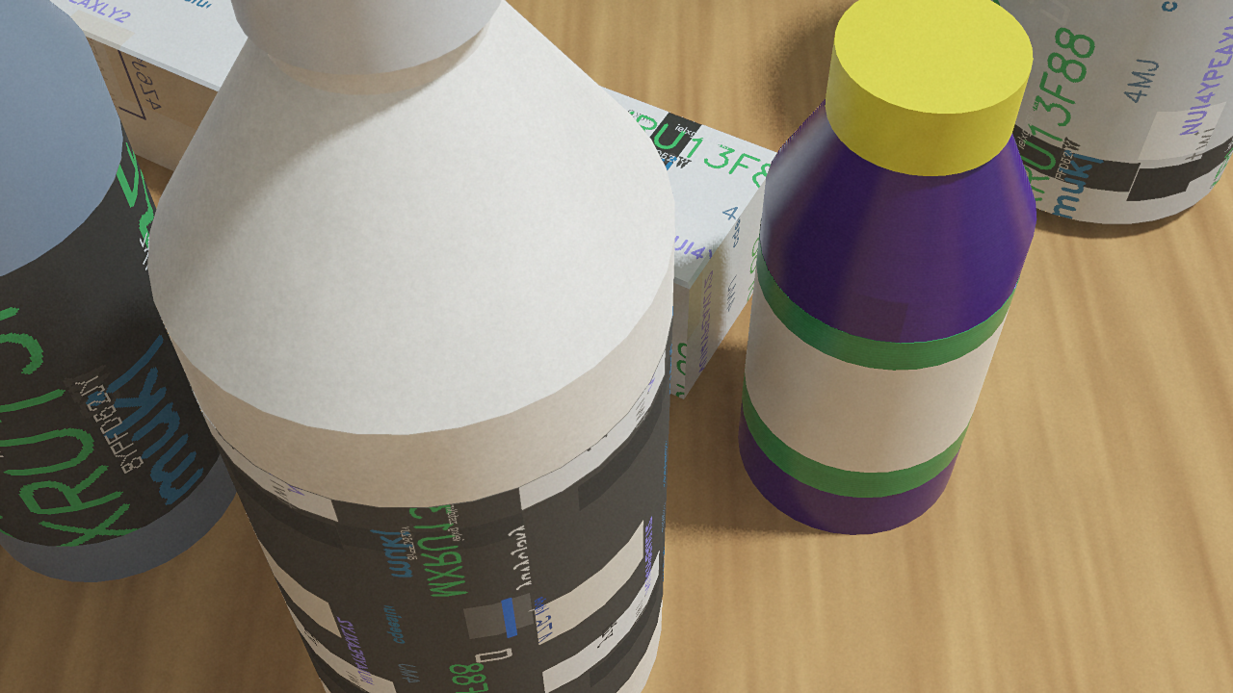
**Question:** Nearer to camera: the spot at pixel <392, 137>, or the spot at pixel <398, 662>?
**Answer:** spot at pixel <392, 137>

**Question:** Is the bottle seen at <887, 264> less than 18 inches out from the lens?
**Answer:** yes

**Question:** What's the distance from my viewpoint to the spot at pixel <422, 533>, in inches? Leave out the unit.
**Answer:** 7.0

